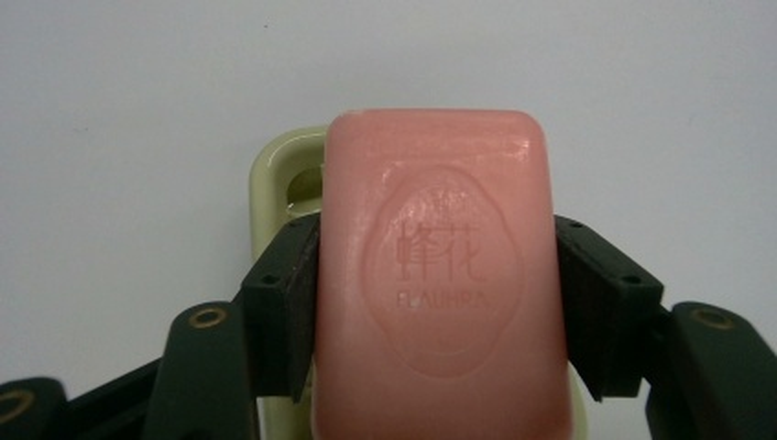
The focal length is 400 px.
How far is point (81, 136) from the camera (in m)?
0.17
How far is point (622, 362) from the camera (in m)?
0.07
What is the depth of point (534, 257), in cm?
8.0
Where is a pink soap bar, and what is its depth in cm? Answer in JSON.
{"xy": [440, 351], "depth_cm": 7.4}
